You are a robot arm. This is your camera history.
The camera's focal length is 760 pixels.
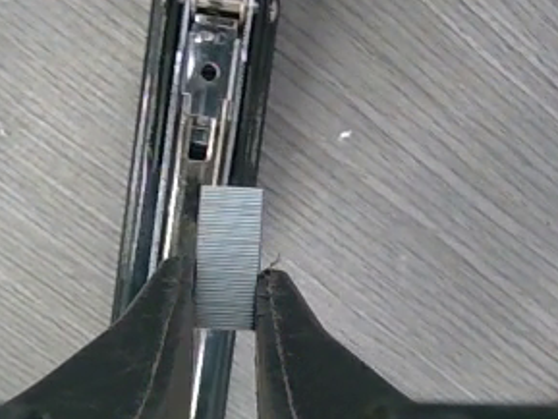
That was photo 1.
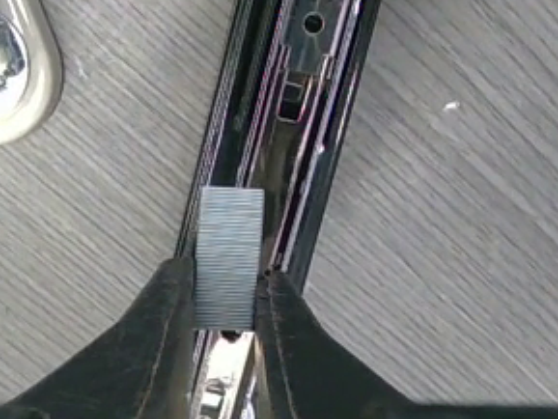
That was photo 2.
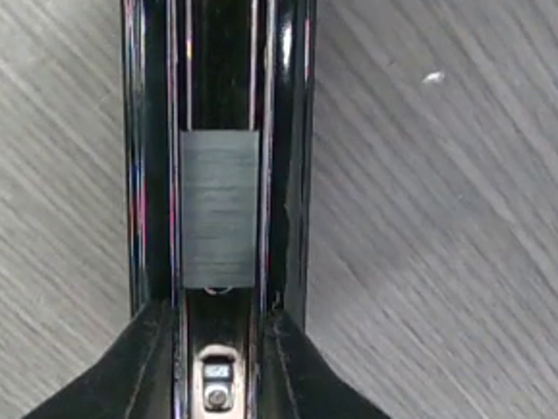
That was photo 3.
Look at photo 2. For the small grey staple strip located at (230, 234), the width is 0.012 metres.
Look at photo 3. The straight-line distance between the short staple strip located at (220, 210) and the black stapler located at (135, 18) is 0.034 metres.
